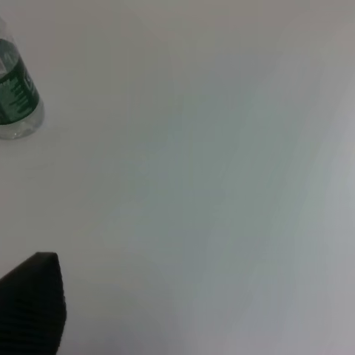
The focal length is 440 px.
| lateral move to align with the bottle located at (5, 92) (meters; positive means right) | -0.165 |
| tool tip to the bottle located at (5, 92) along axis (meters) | 0.250 |
